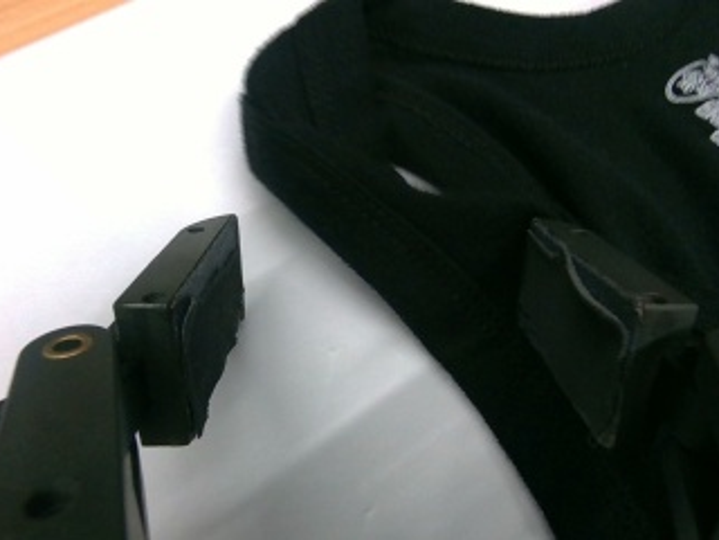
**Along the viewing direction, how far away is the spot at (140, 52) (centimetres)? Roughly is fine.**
13 cm

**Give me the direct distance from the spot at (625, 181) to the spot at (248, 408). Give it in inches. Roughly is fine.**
4 in

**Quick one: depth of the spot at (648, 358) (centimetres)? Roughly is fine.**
7 cm

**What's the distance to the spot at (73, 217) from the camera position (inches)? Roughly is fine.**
4 in

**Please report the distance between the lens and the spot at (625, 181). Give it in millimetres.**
107 mm

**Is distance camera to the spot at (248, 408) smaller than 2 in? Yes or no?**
no

